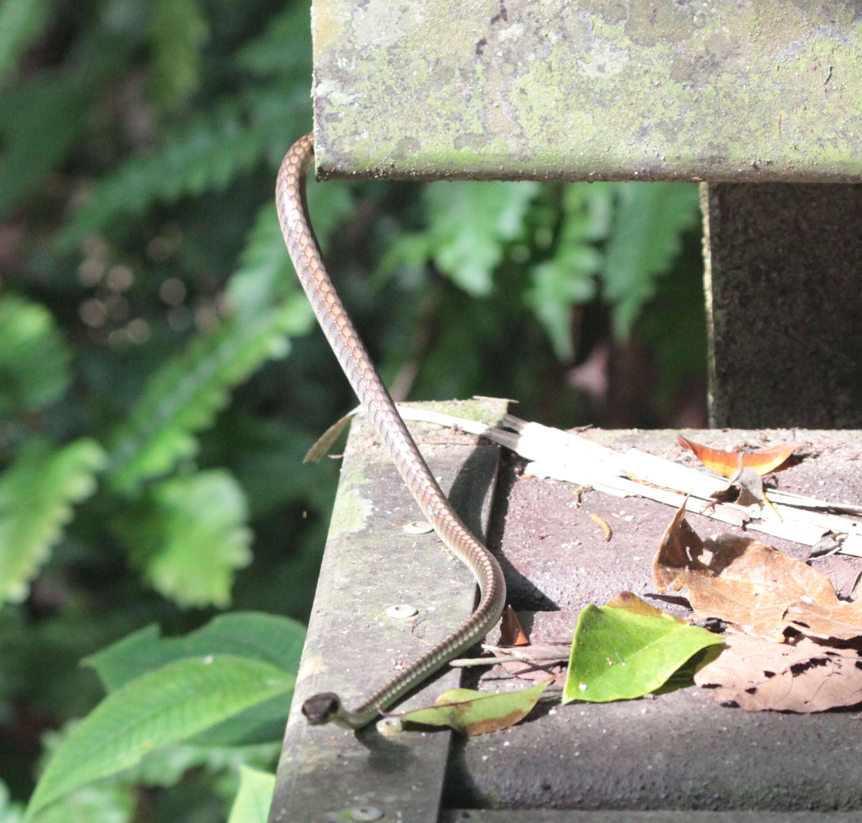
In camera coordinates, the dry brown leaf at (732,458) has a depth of 0.770 m.
